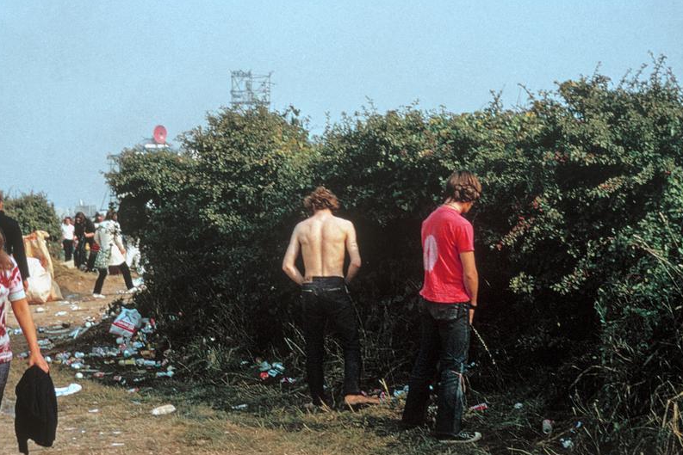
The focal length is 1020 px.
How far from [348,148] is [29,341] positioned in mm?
4558

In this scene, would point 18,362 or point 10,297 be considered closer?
point 10,297

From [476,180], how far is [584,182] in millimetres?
1137

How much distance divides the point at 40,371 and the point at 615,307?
3942 millimetres

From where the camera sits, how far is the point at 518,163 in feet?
27.7

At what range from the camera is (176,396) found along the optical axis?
32.1 ft

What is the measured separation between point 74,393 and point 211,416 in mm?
2052

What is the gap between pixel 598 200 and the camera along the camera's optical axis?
7.88m

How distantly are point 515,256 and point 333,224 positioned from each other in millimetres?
1496

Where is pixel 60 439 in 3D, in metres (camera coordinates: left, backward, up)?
(2.23, -7.95, -1.69)

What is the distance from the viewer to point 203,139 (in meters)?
12.6

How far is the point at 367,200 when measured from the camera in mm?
9464

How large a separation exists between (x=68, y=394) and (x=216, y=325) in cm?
200

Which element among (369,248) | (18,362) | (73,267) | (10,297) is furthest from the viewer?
(73,267)

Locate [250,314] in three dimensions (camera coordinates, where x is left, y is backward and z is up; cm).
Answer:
(100, -1104, -95)

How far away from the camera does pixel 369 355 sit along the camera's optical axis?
30.8 feet

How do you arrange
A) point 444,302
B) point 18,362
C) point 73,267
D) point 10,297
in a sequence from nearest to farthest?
1. point 10,297
2. point 444,302
3. point 18,362
4. point 73,267

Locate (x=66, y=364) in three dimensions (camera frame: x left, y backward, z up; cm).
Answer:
(327, -1196, -163)

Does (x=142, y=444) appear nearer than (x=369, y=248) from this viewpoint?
Yes

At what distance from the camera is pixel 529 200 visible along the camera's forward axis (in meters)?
8.18

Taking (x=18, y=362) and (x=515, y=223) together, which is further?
(x=18, y=362)

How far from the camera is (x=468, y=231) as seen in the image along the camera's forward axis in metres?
7.23

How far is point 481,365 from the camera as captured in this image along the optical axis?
8.70m
